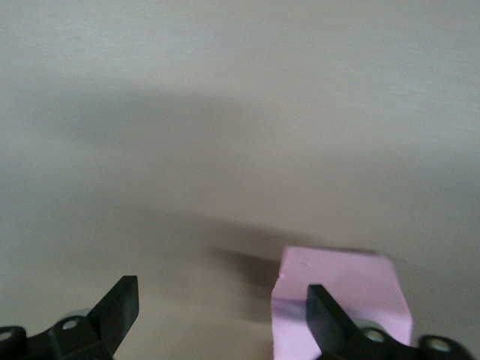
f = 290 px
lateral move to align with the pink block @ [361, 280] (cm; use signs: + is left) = -8
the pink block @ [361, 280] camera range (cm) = 16
